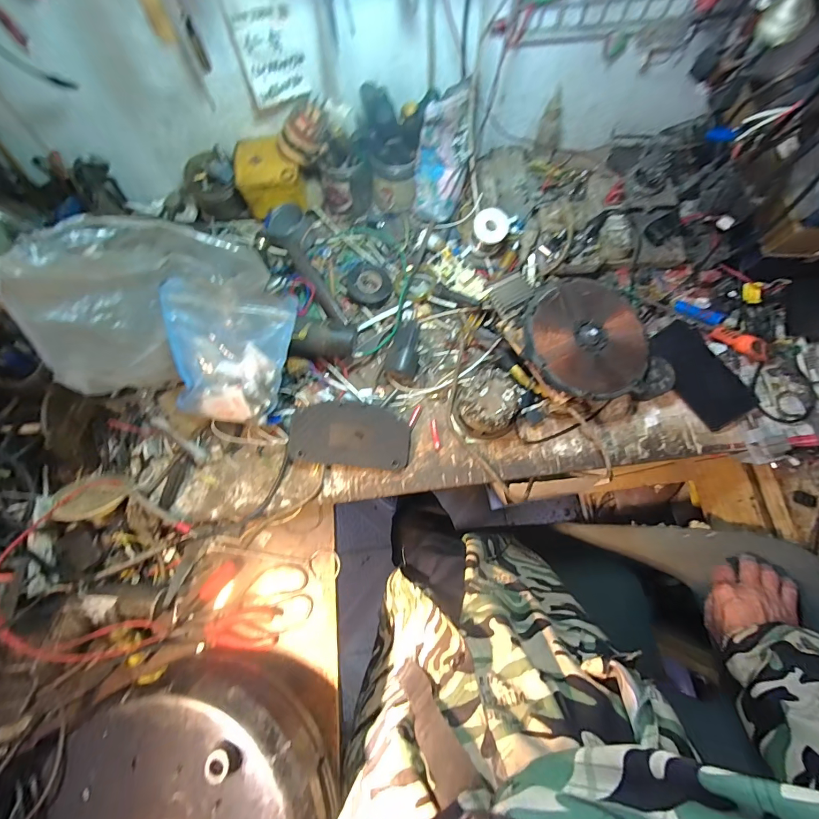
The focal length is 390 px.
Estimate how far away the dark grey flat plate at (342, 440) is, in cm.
56.2
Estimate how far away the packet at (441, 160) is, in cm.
58.4
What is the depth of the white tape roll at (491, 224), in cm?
58.6
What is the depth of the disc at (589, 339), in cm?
55.8
